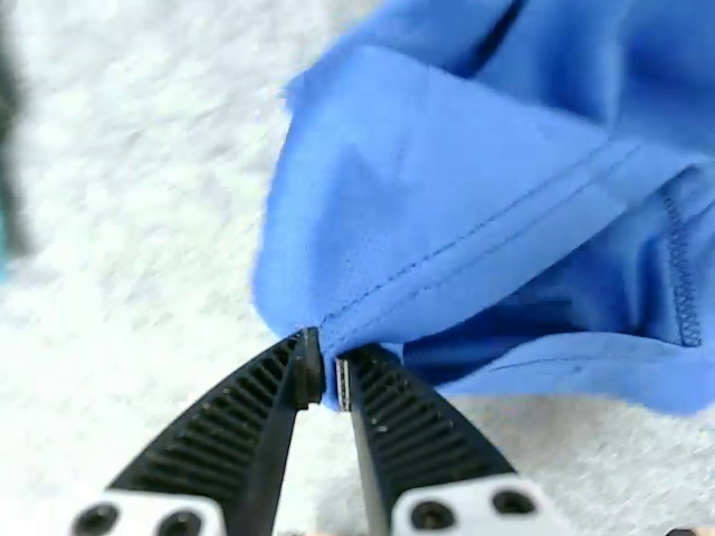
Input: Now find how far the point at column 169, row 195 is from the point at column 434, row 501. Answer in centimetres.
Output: I get 17.1 centimetres.
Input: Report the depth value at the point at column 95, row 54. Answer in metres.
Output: Depth: 0.189 metres.
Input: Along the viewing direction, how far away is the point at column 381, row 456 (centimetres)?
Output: Roughly 8.8 centimetres.
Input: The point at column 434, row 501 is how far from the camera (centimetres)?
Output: The camera is 7.4 centimetres from the point at column 434, row 501.
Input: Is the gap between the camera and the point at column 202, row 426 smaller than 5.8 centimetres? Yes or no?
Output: no
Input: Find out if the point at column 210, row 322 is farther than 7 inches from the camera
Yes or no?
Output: yes
